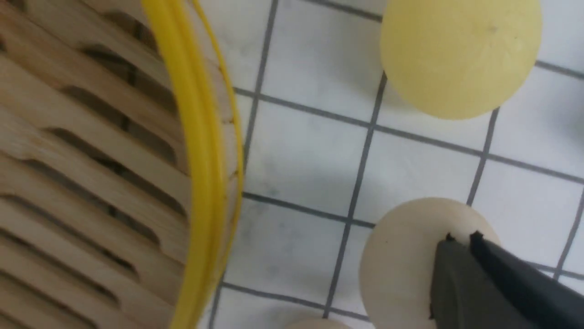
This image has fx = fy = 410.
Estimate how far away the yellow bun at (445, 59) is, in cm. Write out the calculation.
Physical size ~ 4.9 cm
Edges: (382, 59), (535, 59)
Size in pixels = 535 - 382 = 153 px
Depth = focal length * physical size / size in pixels = 410 * 4.9 / 153 = 13.1 cm
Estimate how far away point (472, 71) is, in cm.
13.2
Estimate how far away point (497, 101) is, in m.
0.143
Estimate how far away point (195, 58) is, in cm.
10.2
